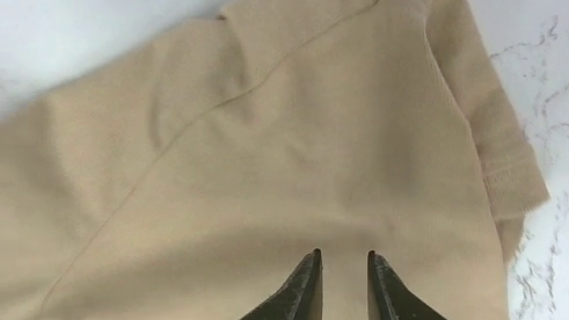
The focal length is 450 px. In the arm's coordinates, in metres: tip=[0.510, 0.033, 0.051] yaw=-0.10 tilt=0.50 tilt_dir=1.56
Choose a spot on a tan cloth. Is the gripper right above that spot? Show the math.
Tan cloth: pixel (335, 116)
Where the gripper would land: (348, 227)
Offset right in the image ≈ -0.005 m
Offset up in the image ≈ 0.043 m
Image right, in the arm's axes = (cos(yaw), sin(yaw)) = (cos(-0.10), sin(-0.10)) = (0.995, -0.100)
Image up, in the arm's axes = (-sin(yaw), cos(yaw)) = (0.100, 0.995)
Move = offset right × image right + offset up × image up = -0.005 × (0.995, -0.100) + 0.043 × (0.100, 0.995) = (-0.001, 0.043) m
New position = tip + move = (0.510, 0.033) + (-0.001, 0.043) = (0.509, 0.076) m
Length of the move = √((-0.001)² + 0.043²) = 0.043 m
Lined up (within 0.02 m)? 0.043 ≥ 0.02, so no
